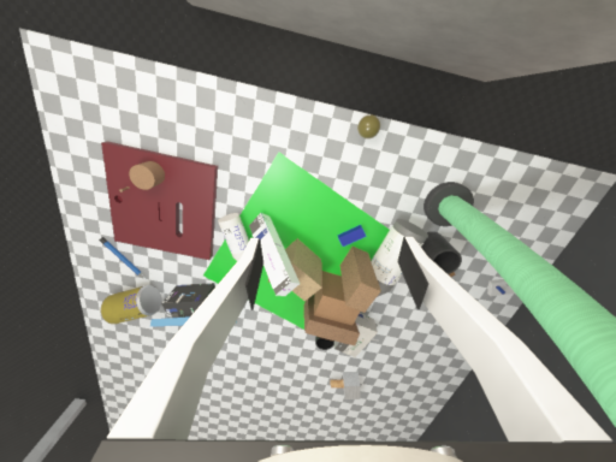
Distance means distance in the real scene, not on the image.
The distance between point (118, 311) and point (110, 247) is 15 cm.
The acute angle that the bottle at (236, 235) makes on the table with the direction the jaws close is 77°.
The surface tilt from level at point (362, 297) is 0°.
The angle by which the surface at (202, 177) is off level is 0°.
